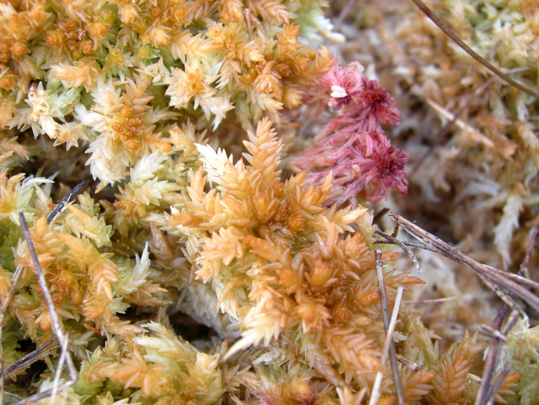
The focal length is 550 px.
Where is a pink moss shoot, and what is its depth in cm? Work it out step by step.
Pixel: (356, 140)
Opposite edges: (352, 64), (355, 203)
Size in the image = sqrt((355 - 352)^2 + (203 - 64)^2) = 139 px
Actual size: about 2.9 cm
Depth = focal length * actual size / size in the image = 550 * 2.9 / 139 = 11.5 cm
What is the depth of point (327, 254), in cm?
10.0
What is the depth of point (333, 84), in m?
0.117
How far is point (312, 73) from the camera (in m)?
0.119
